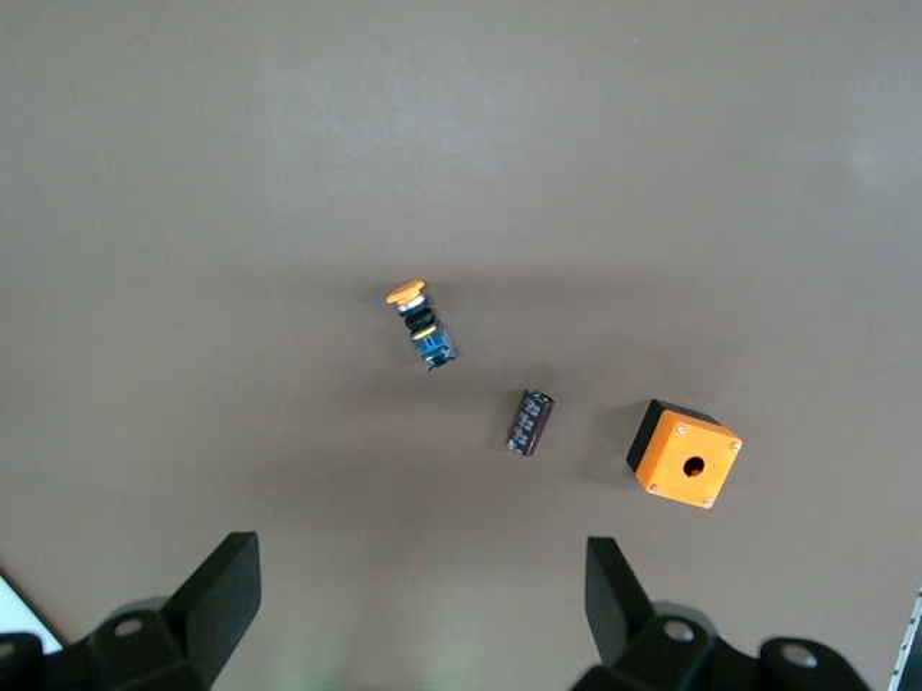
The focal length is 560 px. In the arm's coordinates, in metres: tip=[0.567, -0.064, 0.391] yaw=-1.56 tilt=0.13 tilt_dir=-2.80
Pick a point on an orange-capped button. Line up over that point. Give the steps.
Orange-capped button: at (424, 327)
Going straight down, the gripper lands at: (431, 318)
Gap right in the picture ≈ -0.007 m
Gap up in the picture ≈ -0.008 m
Picture right, in the arm's axes = (cos(yaw), sin(yaw)) = (cos(-1.56), sin(-1.56)) = (0.011, -1.000)
Picture up, in the arm's axes = (-sin(yaw), cos(yaw)) = (1.000, 0.011)
Move = gap right × picture right + gap up × picture up = -0.007 × (0.011, -1.000) + (-0.008) × (1.000, 0.011) = (-0.008, 0.007) m
New position = tip + move = (0.567, -0.064) + (-0.008, 0.007) = (0.559, -0.057) m
Length of the move = √((-0.008)² + 0.007²) = 0.011 m
Lined up to begin with (within 0.02 m)? 0.011 < 0.02, so yes
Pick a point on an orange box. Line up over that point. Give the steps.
Orange box: at (685, 454)
Going straight down, the gripper lands at: (431, 318)
Gap right in the picture ≈ 0.237 m
Gap up in the picture ≈ -0.130 m
Picture right, in the arm's axes = (cos(yaw), sin(yaw)) = (cos(-1.56), sin(-1.56)) = (0.011, -1.000)
Picture up, in the arm's axes = (-sin(yaw), cos(yaw)) = (1.000, 0.011)
Move = gap right × picture right + gap up × picture up = 0.237 × (0.011, -1.000) + (-0.130) × (1.000, 0.011) = (-0.127, -0.238) m
New position = tip + move = (0.567, -0.064) + (-0.127, -0.238) = (0.440, -0.302) m
Length of the move = √((-0.127)² + (-0.238)²) = 0.270 m
Lined up to begin with (within 0.02 m)? 0.270 ≥ 0.02, so no
